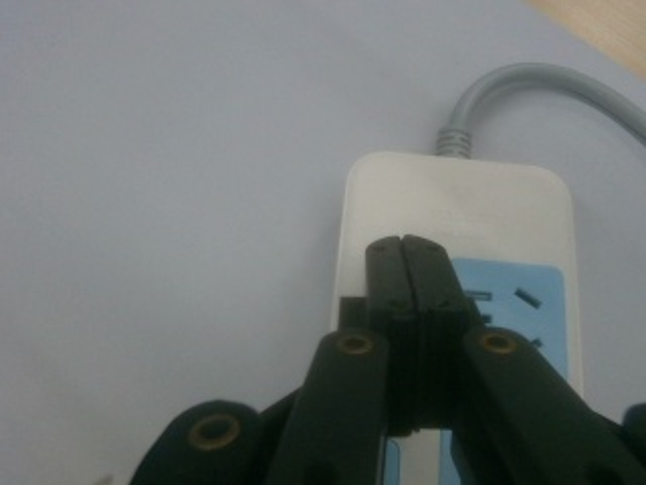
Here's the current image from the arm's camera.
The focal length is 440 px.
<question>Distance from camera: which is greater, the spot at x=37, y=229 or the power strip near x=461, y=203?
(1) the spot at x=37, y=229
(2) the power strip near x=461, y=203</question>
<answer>1</answer>
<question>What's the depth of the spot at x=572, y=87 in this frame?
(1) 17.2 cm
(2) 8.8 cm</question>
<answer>1</answer>
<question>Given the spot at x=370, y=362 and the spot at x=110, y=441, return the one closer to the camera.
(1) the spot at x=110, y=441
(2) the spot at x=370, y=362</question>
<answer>2</answer>
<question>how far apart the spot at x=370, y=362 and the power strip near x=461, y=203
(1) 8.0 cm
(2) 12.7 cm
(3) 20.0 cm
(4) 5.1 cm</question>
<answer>1</answer>
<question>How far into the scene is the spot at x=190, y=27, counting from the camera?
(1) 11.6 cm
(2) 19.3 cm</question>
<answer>2</answer>
